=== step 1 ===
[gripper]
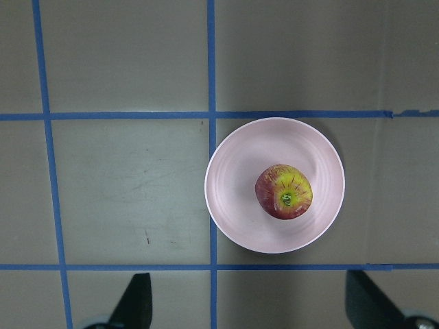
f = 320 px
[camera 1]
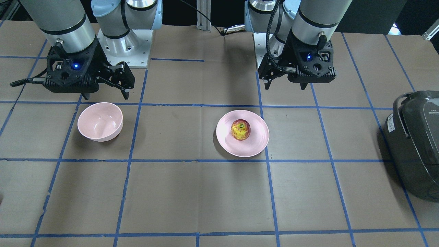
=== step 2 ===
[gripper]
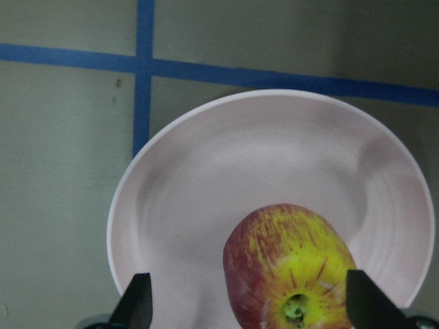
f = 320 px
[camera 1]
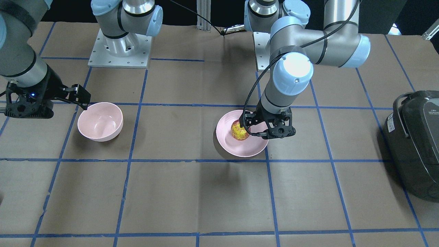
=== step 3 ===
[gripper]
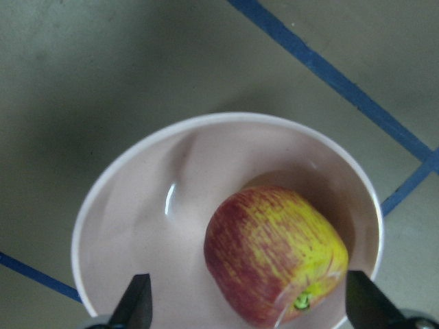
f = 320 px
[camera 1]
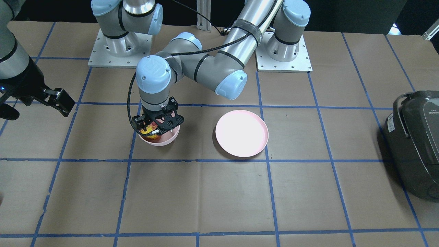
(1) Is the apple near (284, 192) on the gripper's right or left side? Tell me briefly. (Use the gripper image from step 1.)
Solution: Should be right.
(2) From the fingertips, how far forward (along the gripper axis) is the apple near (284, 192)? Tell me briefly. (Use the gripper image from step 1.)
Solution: It's 24.4 centimeters.
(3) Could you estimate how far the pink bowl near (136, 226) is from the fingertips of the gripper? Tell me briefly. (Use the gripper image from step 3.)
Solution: The fingertips are 7.8 centimeters from the pink bowl near (136, 226).
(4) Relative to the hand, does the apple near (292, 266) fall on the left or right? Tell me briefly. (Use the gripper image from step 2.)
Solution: The apple near (292, 266)? right.
